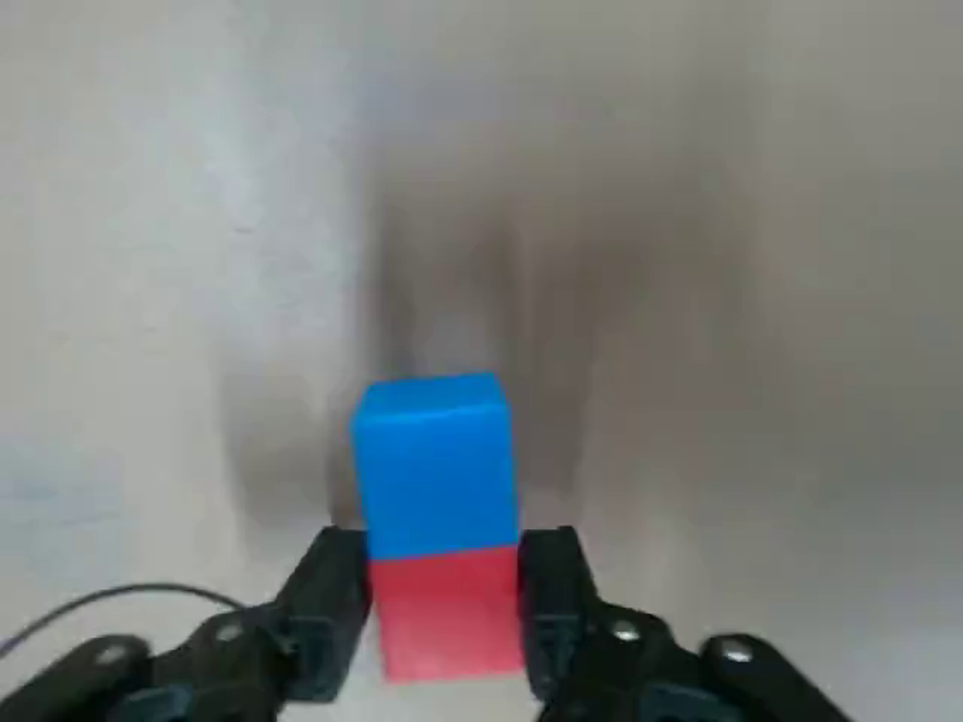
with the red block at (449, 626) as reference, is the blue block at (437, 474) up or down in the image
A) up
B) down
A
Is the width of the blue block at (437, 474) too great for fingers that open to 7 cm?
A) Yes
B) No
B
